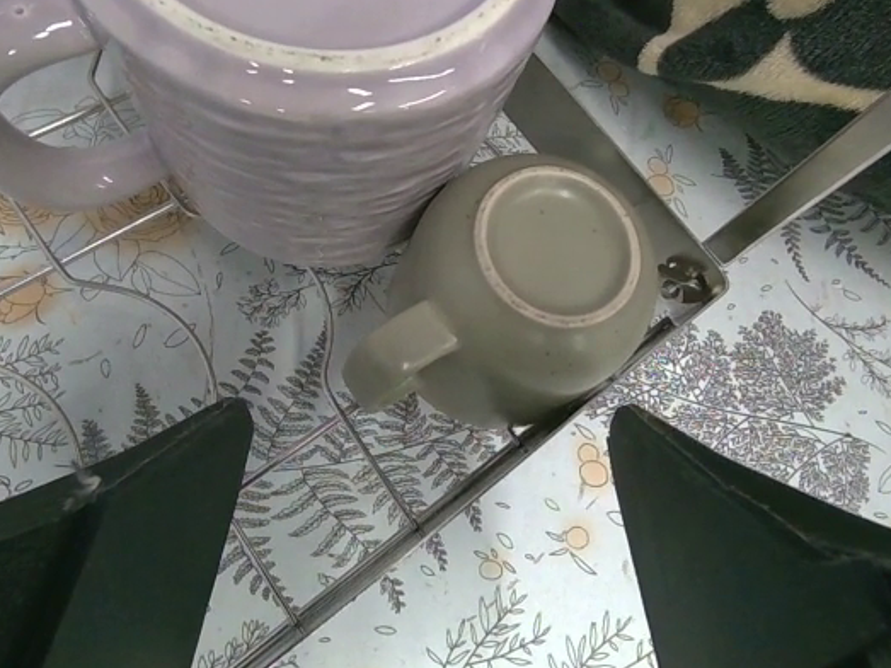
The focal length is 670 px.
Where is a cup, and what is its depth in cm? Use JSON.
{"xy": [525, 288], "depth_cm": 14.5}
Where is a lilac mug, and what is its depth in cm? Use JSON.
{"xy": [324, 65], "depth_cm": 11.5}
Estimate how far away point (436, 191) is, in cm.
16.1
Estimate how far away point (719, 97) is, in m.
0.259
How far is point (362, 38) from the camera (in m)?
0.118
